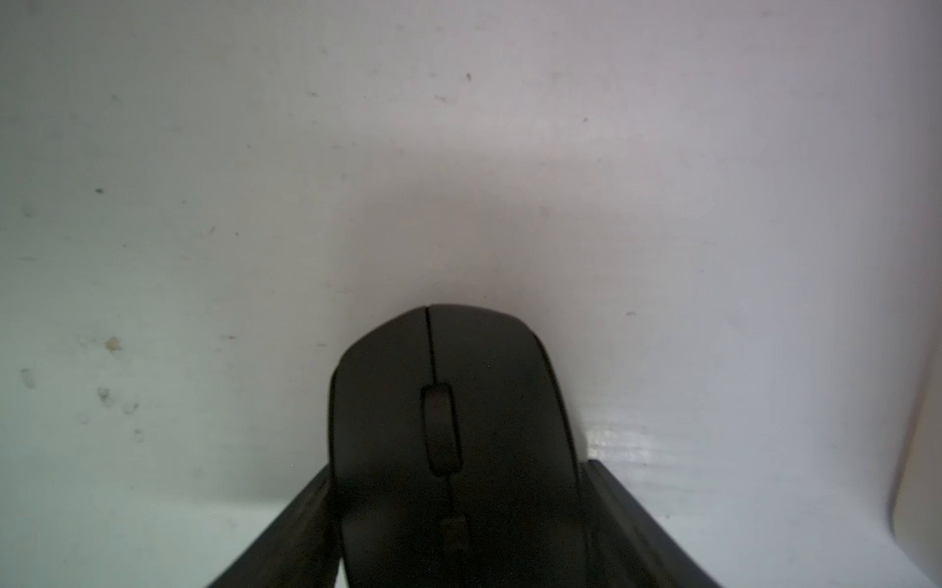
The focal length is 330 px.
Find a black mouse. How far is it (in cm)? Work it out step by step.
Location: (456, 474)
Endpoints: (330, 456), (572, 443)
Span in the image = √((572 − 330)² + (456 − 443)²) = 242 px
Physical span ≈ 5.5 cm
Distance from the camera = focal length × physical span ÷ span in the image = 330 × 5.5 ÷ 242 = 7.5 cm
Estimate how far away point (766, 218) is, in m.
0.084
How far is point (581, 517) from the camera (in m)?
0.073
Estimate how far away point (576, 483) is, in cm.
7.5
